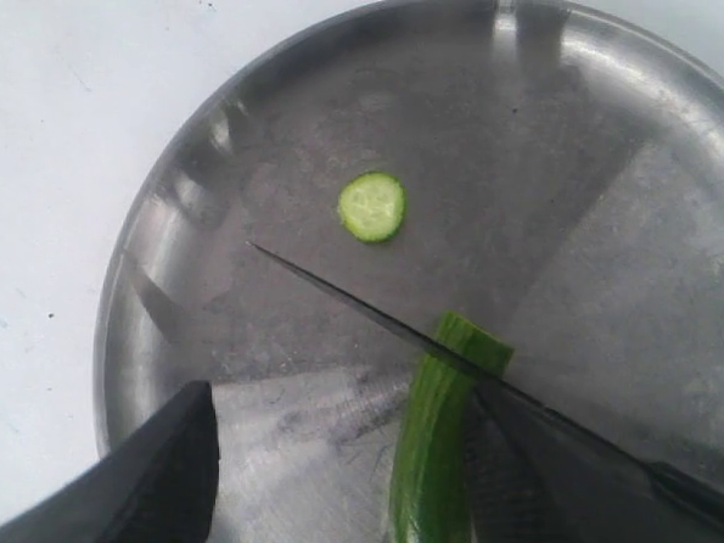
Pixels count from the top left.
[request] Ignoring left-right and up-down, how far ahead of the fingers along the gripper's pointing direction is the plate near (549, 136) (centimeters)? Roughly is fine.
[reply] 12 cm
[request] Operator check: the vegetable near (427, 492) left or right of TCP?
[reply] Right
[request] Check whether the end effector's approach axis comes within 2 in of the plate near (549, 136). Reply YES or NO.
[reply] NO
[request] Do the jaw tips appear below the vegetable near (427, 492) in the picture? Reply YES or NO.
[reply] NO
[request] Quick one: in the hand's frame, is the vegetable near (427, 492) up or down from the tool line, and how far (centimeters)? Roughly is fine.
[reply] 5 cm down
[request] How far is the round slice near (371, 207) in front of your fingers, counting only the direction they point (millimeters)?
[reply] 102 mm
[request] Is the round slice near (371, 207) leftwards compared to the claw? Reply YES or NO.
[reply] NO
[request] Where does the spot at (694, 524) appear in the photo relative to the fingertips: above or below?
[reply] Below
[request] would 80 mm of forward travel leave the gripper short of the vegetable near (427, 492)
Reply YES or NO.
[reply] NO
